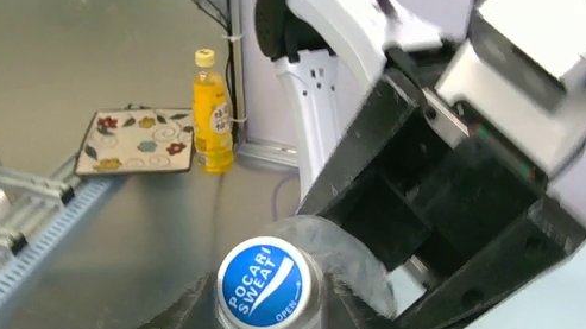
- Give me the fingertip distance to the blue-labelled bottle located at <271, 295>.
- 0.015 m
